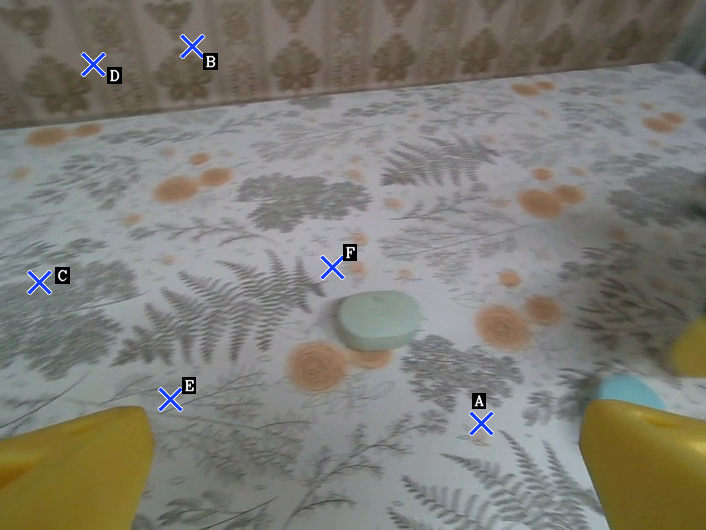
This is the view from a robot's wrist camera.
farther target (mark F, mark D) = mark D
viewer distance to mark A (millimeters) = 281
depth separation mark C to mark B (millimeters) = 179
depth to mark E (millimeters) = 279
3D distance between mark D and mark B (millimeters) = 114
